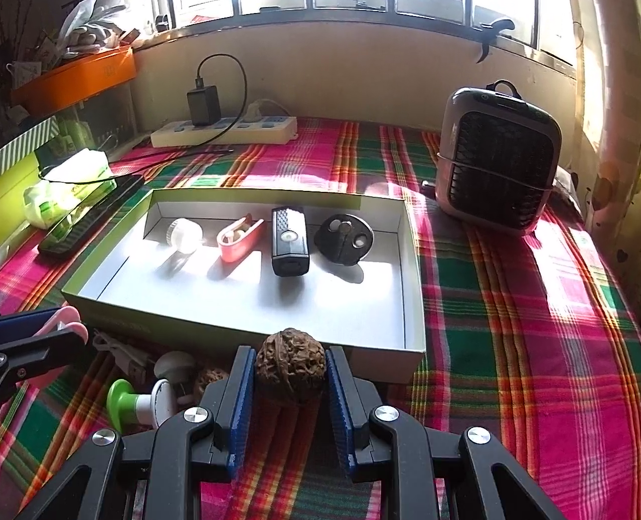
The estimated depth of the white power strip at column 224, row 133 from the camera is 44.1 centimeters.
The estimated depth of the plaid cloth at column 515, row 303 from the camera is 21.4 centimeters.
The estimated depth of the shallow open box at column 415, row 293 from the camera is 18.5 centimeters.
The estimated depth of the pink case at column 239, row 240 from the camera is 23.5 centimeters.
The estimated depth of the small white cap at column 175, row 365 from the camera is 15.0 centimeters.
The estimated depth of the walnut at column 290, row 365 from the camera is 10.4 centimeters.
